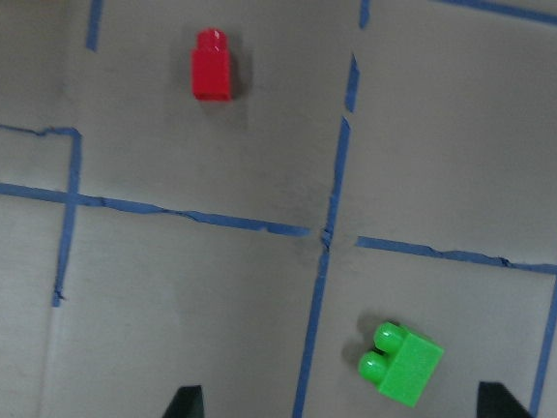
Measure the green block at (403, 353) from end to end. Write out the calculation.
True span ≈ 6.4 cm
Opposite edges: (382, 393), (415, 332)
Span in pixels = √((415 − 382)² + (393 − 332)²) = 69 px
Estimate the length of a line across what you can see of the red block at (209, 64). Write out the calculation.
True span ≈ 3.1 cm
Opposite edges: (191, 64), (229, 64)
Span in pixels = 229 − 191 = 38 px
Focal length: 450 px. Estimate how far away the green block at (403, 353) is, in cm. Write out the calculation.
Depth = focal length × true span ÷ span in pixels = 450 × 6.4 ÷ 69 = 41.7 cm
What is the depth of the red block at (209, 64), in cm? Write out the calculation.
Depth = focal length × true span ÷ span in pixels = 450 × 3.1 ÷ 38 = 36.7 cm
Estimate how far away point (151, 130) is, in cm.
41.0
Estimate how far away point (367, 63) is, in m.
0.419
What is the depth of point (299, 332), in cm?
43.6
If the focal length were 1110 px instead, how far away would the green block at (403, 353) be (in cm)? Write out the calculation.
Depth = focal length × true span ÷ span in pixels = 1110 × 6.4 ÷ 69 = 103.0 cm
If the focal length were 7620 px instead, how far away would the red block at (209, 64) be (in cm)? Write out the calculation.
Depth = focal length × true span ÷ span in pixels = 7620 × 3.1 ÷ 38 = 621.6 cm
